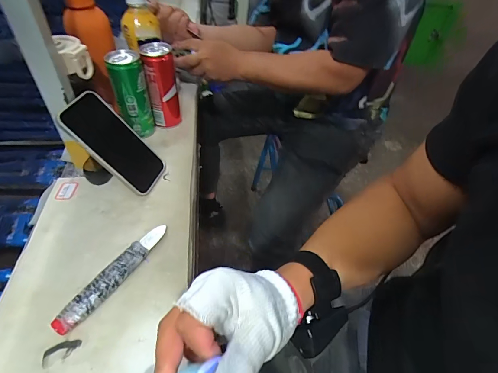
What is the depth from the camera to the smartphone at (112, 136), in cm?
47.4
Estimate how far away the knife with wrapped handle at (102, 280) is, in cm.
39.2
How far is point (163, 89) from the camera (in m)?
0.56
